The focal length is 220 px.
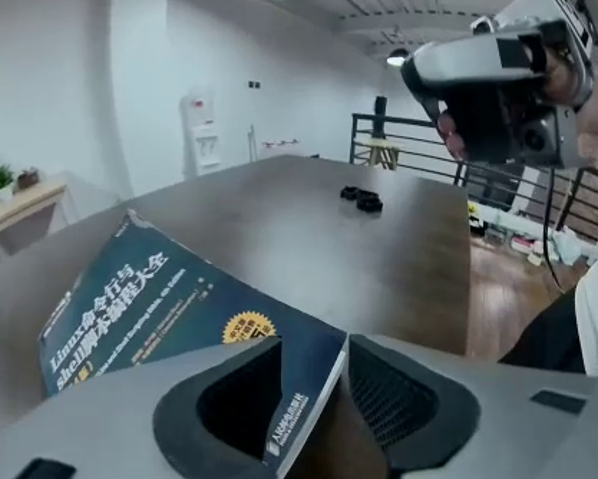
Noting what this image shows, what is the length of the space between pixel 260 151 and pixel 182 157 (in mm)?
1279

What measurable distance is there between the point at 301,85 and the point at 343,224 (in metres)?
3.945

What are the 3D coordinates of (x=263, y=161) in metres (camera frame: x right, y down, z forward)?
(-0.152, -0.325, 0.868)

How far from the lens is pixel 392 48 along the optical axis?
4050 millimetres

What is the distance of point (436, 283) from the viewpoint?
0.252 metres

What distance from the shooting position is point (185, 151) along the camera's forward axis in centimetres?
223.0

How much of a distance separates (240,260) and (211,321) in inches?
7.02

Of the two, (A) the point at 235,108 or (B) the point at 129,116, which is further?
(A) the point at 235,108

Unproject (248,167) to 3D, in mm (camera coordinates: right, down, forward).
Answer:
(-192, -272, 787)

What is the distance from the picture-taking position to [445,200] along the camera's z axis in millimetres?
493

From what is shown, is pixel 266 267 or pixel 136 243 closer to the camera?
pixel 136 243

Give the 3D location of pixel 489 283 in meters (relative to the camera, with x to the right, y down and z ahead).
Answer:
(1.463, 0.357, 1.302)

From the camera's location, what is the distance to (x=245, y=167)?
0.786m

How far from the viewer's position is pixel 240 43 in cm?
222.0

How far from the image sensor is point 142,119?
1671 millimetres

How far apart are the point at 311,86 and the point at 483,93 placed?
4321mm

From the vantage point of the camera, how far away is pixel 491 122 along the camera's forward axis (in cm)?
10.7

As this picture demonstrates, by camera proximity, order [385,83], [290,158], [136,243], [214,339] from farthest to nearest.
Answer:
[385,83] > [290,158] > [136,243] > [214,339]

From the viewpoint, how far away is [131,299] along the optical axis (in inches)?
5.91

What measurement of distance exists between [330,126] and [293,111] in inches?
46.94

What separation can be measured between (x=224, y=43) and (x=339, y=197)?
3.020 m

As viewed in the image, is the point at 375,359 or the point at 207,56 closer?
the point at 375,359

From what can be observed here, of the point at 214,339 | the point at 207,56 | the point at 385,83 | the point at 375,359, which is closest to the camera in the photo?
the point at 375,359
